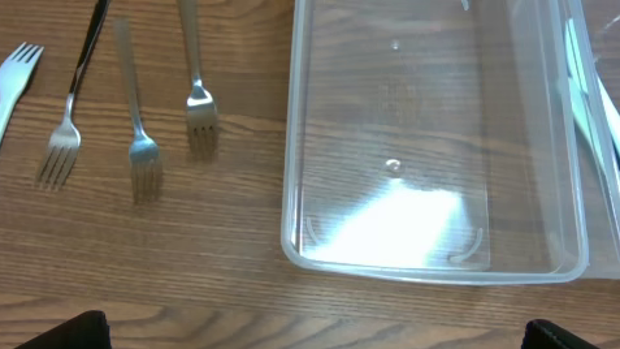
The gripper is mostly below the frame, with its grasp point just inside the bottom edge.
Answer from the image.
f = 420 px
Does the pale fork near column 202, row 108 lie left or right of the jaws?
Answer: left
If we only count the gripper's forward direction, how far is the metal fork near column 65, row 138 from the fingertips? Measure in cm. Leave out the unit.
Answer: 25.2
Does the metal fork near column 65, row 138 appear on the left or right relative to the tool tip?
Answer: left
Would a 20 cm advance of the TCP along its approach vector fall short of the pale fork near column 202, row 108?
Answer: Yes
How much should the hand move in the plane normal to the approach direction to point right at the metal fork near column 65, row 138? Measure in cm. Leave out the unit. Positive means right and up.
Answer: [-20.6, -4.6]
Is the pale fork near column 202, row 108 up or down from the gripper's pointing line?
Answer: down
